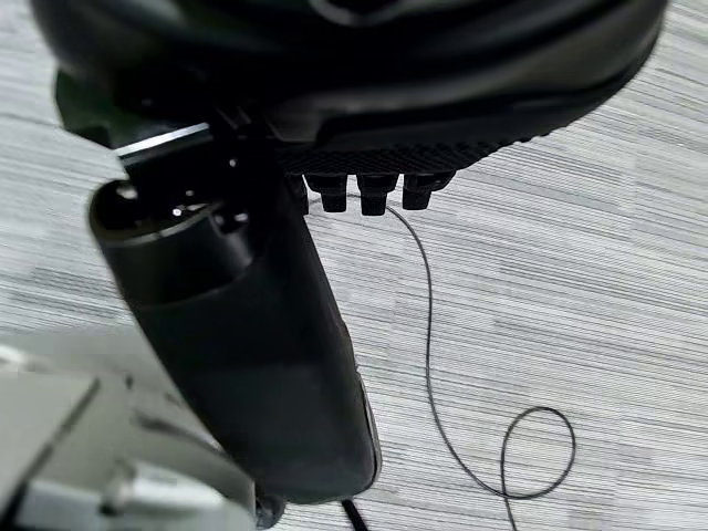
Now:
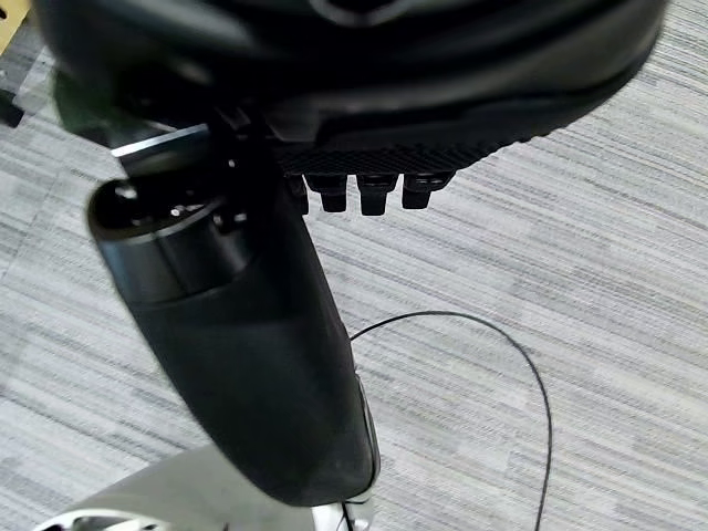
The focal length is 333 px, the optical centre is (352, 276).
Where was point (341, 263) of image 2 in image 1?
hidden
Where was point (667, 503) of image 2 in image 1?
[533, 313]
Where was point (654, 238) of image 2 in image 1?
hidden
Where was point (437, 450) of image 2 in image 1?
hidden
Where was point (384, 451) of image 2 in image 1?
hidden
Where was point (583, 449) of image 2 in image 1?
[454, 279]
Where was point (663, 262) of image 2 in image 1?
hidden
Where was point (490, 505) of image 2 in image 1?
[382, 338]
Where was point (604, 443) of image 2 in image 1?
[471, 271]
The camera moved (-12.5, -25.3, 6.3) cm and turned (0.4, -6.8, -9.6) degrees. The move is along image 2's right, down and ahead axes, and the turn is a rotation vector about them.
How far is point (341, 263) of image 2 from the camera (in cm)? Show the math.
Match in image 1: hidden, so can't triangulate
Depth by eye ≈ 63.7 cm
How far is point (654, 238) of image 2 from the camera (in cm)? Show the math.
Match in image 1: hidden, so can't triangulate
Depth by eye ≈ 64.1 cm
